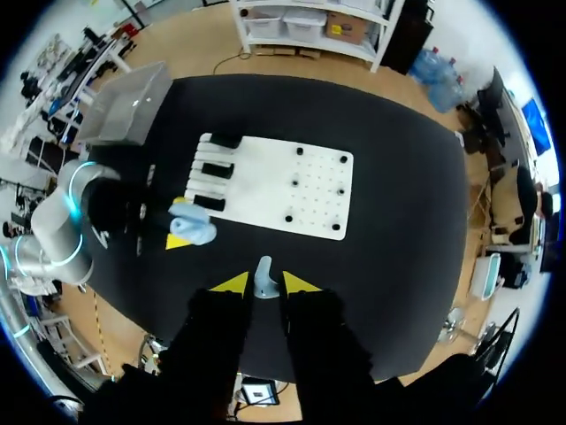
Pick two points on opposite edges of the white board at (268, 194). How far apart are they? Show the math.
Real span ≈ 15.7 cm
Endpoints: (263, 227), (278, 140)
Apparent span = √((278 − 263)² + (227 − 140)²) = 88 px
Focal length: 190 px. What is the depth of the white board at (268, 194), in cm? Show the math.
Distance from the camera = focal length × real span ÷ apparent span = 190 × 15.7 ÷ 88 = 33.9 cm
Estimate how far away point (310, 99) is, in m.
0.338
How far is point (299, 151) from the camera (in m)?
0.307
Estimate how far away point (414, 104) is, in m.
1.076
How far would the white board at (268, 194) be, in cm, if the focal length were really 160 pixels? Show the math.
Distance from the camera = focal length × real span ÷ apparent span = 160 × 15.7 ÷ 88 = 28.5 cm
